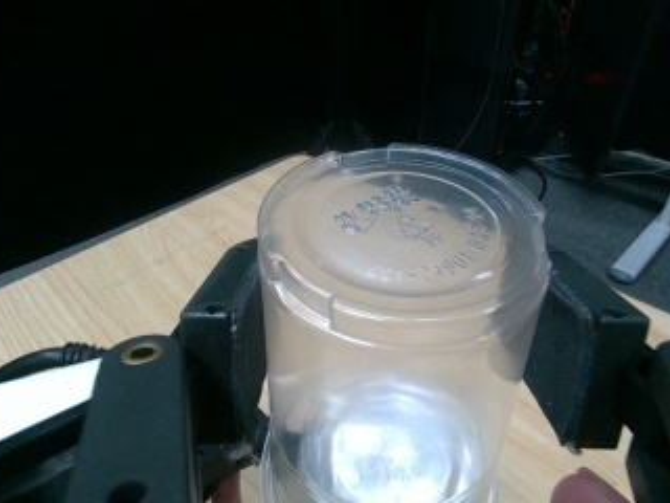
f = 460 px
### The spot at pixel column 333, row 275 and the spot at pixel column 206, row 110: which of them is farther from the lens?
the spot at pixel column 206, row 110

### closer to camera: the top cup at pixel column 400, row 223 or the spot at pixel column 562, row 457?
the top cup at pixel column 400, row 223

### Let me check the distance from the spot at pixel column 388, row 424 to the top cup at pixel column 400, row 223. Say it as you would aloud.
four centimetres

### The spot at pixel column 388, row 424 vs the spot at pixel column 40, row 38: is the first one nearer the camera?
yep

